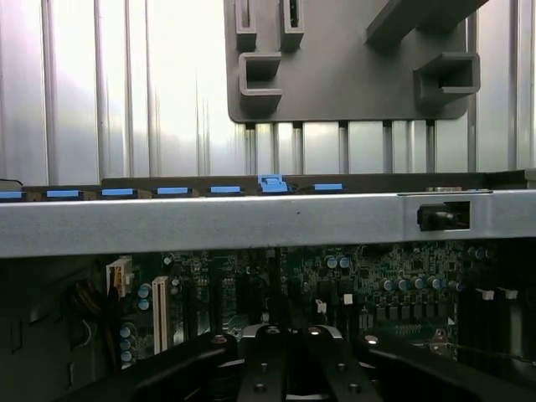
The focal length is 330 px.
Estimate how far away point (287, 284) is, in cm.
26.2
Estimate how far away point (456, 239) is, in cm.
11.6
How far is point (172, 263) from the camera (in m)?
0.254
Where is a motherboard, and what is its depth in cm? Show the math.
Pixel: (400, 289)
Endpoints: (121, 311), (474, 284)
Apparent size = √((474 − 121)² + (311 − 284)²) = 354 px
Physical size ≈ 28.8 cm
Distance = focal length × physical size / apparent size = 330 × 28.8 / 354 = 26.8 cm
